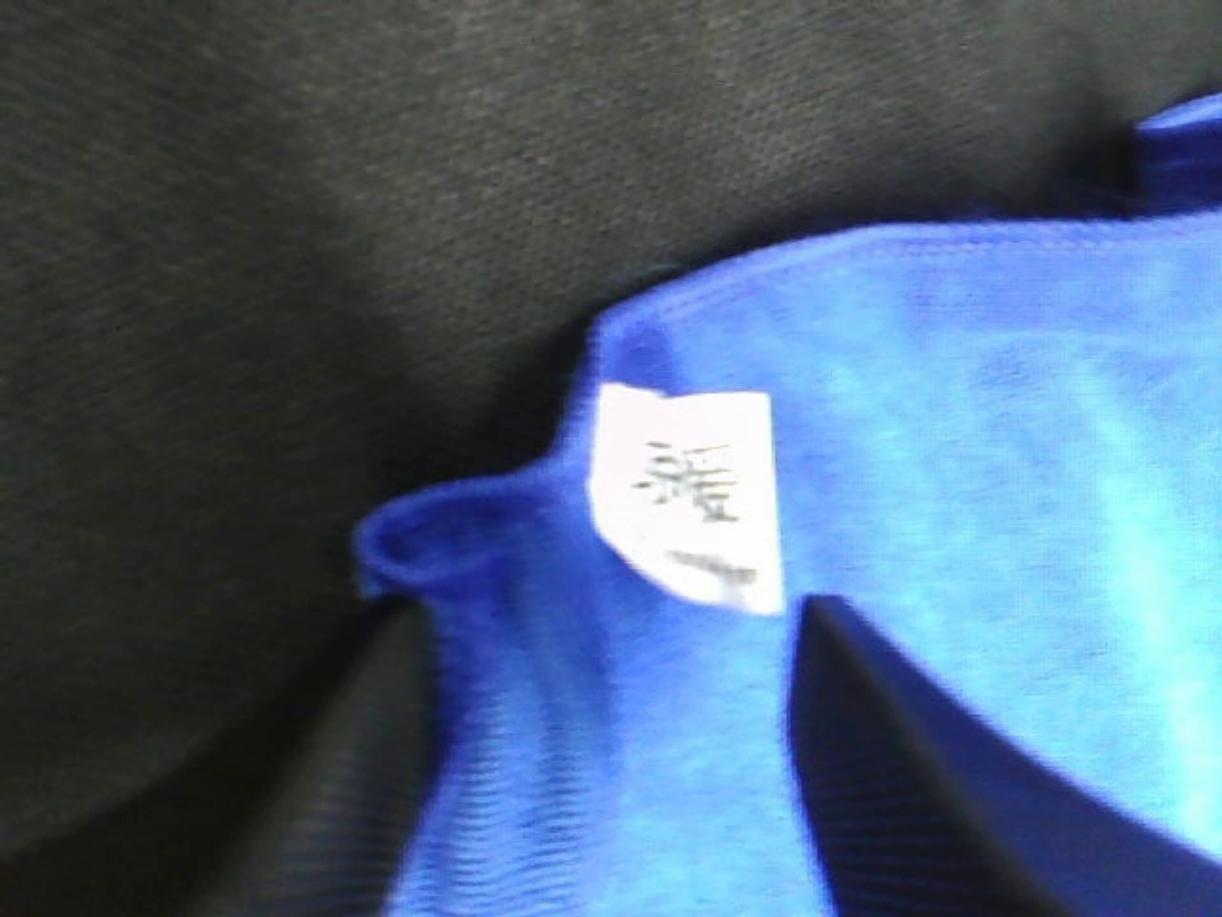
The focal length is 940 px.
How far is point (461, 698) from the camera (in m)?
0.114
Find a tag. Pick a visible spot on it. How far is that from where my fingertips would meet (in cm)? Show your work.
Where the fingertips would meet: pixel (606, 664), depth ~ 12.1 cm
Tag: pixel (692, 497), depth ~ 12.6 cm
Forward = object depth - fingertip depth = 12.6 - 12.1 = 0.5 cm
Right of the fingertips ~ 1.1 cm
Down from the fingertips ~ -2.1 cm
Straight-line distance = sqrt(forward**2 + right**2 + down**2) = sqrt(0.5**2 + 1.1**2 + (-2.1)**2) = 2.4 cm
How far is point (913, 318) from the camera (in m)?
0.138
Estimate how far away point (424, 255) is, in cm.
11.0
